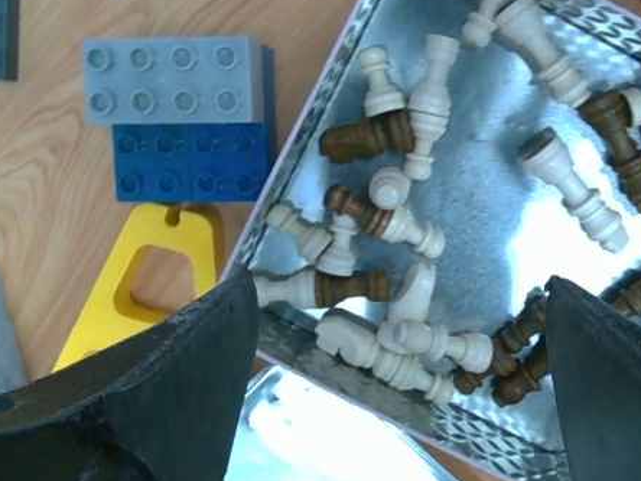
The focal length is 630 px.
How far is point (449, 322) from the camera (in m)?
0.277
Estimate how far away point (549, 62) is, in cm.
24.9
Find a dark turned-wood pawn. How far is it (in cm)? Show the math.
Pixel: (358, 140)
Edges: (319, 146), (410, 129)
Size in the image = √((410 − 319)² + (146 − 129)²) = 93 px
True size ≈ 3.7 cm
Distance = focal length × true size / size in the image = 630 × 3.7 / 93 = 25.1 cm
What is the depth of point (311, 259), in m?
0.260
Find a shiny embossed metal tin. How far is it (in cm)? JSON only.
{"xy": [516, 241], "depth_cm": 27.2}
